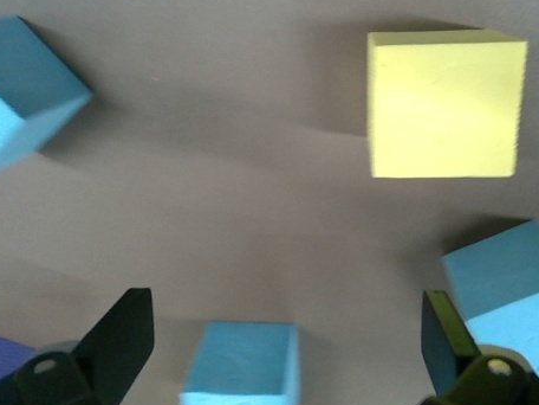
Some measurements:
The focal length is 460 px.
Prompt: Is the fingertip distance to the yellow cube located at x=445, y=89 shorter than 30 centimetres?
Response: Yes

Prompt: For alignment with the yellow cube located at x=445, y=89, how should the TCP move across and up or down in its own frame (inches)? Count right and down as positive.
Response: [2.6, -3.2]

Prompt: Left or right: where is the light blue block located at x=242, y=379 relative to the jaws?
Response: left

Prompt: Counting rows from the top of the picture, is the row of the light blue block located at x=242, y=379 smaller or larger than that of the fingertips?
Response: Larger

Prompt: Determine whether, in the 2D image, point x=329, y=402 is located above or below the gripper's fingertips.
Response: Below

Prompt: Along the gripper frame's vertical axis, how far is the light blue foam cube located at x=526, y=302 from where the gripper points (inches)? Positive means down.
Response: 0.9

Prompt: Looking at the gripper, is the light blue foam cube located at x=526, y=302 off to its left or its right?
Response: right

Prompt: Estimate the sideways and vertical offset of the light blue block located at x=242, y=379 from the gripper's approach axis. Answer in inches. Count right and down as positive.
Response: [-1.3, 3.4]

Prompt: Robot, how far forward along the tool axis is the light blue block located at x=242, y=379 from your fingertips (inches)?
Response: 3.9

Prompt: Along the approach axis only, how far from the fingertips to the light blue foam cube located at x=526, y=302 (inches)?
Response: 2.4

